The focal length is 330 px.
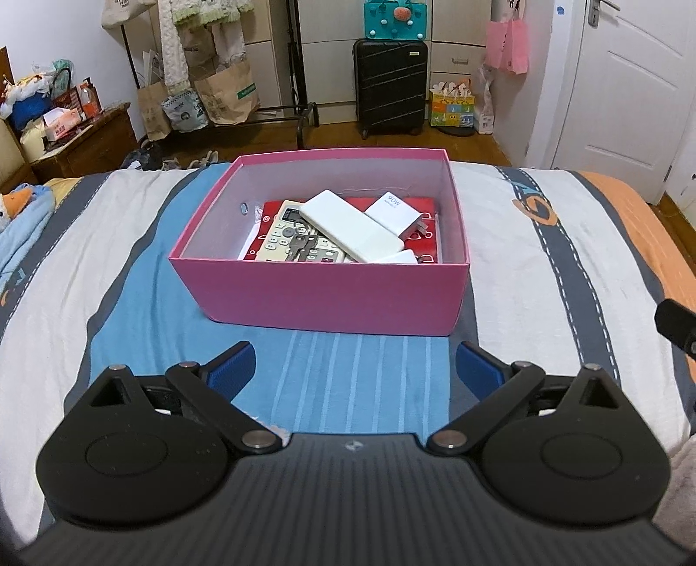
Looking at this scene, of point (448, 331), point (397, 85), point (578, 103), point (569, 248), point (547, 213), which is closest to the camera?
point (448, 331)

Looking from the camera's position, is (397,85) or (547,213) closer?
(547,213)

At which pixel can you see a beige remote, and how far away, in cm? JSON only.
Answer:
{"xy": [283, 237], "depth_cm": 40.2}

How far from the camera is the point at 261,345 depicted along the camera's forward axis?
0.336 metres

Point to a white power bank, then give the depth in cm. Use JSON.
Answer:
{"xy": [350, 227], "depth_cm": 38.5}

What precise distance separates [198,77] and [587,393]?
1.849 meters

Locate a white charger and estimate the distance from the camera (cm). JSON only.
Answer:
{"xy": [394, 211], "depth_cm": 39.9}

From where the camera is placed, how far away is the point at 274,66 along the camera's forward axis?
153.1cm

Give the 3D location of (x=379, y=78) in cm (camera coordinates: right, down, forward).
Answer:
(14.1, -91.8, 138.5)

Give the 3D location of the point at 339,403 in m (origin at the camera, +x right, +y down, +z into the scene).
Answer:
(-0.010, 0.126, 0.287)

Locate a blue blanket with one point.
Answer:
(22, 218)

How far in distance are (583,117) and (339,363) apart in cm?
146.3

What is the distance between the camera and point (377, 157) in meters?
0.401

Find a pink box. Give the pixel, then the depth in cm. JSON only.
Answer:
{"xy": [331, 296], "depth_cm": 29.4}

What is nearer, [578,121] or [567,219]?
[567,219]

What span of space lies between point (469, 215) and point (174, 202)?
517mm

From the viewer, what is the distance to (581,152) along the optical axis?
115.7 cm

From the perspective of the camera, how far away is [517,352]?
0.302 meters

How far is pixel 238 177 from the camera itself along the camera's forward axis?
0.424m

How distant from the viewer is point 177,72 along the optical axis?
104.7cm

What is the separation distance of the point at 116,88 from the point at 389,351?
1876 mm

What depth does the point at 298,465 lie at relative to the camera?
0.171 feet
